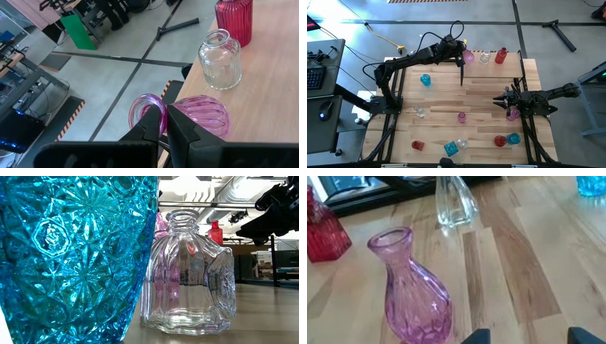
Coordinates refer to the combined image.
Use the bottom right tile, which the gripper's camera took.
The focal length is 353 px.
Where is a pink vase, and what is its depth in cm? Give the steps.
Position in the image: (409, 293)
Endpoints: (386, 295), (441, 281)
Apparent span = sqrt((441 - 386)^2 + (295 - 281)^2) = 57 px
Physical span: about 5.1 cm
Depth = focal length * physical span / apparent span = 353 * 5.1 / 57 = 31.6 cm
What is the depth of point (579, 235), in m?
0.455
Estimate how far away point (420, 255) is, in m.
0.501
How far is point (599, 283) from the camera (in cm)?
36.3
